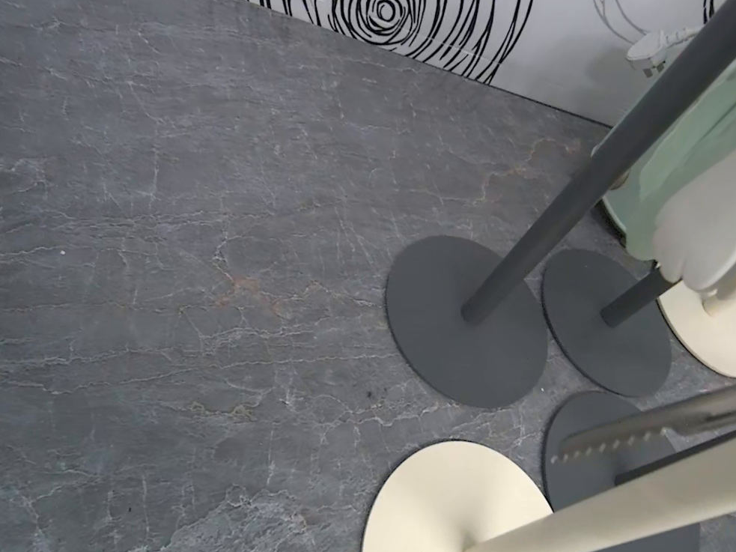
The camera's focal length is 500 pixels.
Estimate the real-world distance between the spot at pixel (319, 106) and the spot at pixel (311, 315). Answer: Roughly 19.4 centimeters in a straight line.
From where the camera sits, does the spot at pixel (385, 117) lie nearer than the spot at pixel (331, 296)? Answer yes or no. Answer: no
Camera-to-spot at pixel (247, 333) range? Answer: Somewhere near 32.3 centimeters.
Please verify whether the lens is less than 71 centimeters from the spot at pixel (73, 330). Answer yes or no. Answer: yes
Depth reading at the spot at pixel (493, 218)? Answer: 45.3 centimeters or so.
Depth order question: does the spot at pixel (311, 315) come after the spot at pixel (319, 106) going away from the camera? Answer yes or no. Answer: no
